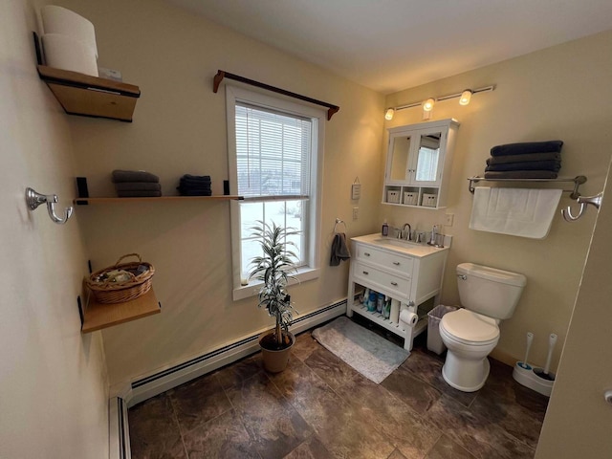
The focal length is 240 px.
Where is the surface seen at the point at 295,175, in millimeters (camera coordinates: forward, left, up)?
(2166, 98, 481)

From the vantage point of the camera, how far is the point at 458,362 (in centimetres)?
178

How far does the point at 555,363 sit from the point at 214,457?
243 centimetres

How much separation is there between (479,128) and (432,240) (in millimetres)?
1037

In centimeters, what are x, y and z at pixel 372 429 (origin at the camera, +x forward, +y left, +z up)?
(148, -40, -122)

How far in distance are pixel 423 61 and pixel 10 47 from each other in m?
2.34

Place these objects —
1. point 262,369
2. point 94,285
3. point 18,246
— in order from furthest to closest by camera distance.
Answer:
point 262,369
point 94,285
point 18,246

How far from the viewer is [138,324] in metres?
1.57

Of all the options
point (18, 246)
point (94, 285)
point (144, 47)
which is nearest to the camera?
point (18, 246)

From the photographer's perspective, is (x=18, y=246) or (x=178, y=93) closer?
(x=18, y=246)

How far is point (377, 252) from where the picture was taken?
2.33 metres

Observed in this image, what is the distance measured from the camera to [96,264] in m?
1.38

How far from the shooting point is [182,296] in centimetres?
168

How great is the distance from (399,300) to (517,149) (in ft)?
4.79

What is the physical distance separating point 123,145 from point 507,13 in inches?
90.9

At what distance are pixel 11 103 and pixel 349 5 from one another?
157cm

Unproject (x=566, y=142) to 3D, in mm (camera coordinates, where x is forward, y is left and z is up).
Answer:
(1675, -1793, 595)

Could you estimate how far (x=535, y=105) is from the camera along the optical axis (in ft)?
5.81

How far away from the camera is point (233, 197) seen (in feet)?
5.24

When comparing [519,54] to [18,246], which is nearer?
[18,246]

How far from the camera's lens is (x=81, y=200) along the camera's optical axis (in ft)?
3.83

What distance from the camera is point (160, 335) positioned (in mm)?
1649

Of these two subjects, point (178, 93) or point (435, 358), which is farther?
point (435, 358)
